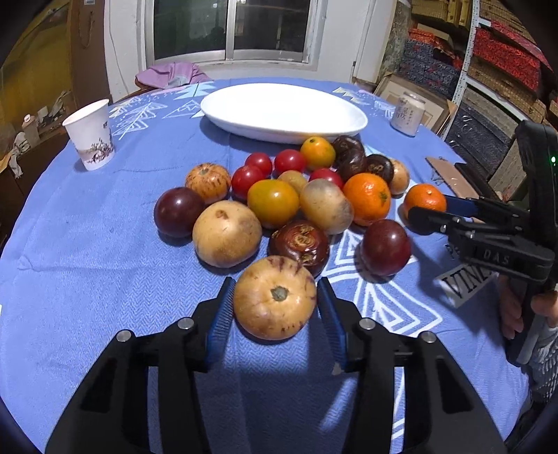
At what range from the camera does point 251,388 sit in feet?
0.30

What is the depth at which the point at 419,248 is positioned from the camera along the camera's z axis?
16.8 centimetres

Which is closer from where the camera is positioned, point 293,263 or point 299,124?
point 293,263

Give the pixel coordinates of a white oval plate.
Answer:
(243, 118)

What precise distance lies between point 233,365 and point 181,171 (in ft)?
0.62

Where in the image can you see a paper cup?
[92, 136]

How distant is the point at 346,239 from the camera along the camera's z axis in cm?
16.7

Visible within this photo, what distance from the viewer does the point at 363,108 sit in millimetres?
433

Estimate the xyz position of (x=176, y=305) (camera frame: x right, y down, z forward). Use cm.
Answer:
(-6.2, 4.7, 11.9)

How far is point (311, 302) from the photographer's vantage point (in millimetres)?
109

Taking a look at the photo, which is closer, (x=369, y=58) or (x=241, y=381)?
(x=241, y=381)

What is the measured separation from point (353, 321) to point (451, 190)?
1.022 ft

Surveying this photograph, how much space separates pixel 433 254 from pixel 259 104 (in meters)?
0.35

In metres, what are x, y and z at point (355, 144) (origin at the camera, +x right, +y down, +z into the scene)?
(0.084, -0.091, 0.204)

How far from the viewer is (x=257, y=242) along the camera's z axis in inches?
5.36

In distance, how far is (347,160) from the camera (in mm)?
183

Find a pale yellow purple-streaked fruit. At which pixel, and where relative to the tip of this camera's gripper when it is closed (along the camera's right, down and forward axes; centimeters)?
(275, 297), offset (0.0, -0.2, -2.8)

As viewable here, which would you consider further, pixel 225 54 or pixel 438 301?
pixel 225 54

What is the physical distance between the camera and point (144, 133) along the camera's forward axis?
269 millimetres

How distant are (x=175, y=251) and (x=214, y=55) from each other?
1.48 m
